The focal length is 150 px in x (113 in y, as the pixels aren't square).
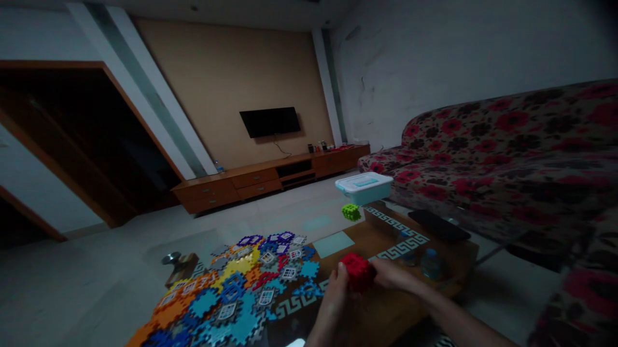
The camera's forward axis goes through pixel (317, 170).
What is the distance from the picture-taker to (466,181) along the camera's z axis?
85.8 cm

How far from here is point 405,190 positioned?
1.10 metres

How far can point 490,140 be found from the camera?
1079mm

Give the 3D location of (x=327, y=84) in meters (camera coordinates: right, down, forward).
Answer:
(0.152, -1.674, 2.234)

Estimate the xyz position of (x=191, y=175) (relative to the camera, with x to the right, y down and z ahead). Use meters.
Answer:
(-1.635, 0.084, 1.989)

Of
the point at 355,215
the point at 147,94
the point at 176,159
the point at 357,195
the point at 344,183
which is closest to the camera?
the point at 355,215

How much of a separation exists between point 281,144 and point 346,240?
2.13 metres

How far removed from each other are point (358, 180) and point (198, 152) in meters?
1.99

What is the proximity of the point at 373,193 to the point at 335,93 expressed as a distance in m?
2.33

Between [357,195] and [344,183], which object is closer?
[357,195]

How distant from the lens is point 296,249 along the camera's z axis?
1.675ft

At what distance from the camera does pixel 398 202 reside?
49.78 inches

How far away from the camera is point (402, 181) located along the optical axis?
1087 millimetres

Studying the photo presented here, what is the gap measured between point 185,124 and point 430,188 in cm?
241.0

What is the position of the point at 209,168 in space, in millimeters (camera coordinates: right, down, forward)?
(-1421, -38, 2028)

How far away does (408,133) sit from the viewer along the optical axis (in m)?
1.57

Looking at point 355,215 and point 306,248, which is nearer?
point 306,248

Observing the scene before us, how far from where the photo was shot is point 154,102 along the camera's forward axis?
1.46 meters

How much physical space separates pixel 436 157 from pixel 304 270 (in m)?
1.55

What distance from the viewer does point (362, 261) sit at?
34.5 centimetres

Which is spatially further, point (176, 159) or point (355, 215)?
point (176, 159)

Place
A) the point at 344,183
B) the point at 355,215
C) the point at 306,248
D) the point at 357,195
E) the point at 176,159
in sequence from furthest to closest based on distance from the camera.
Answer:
1. the point at 176,159
2. the point at 344,183
3. the point at 357,195
4. the point at 355,215
5. the point at 306,248

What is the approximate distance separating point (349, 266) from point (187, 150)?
225.7 centimetres
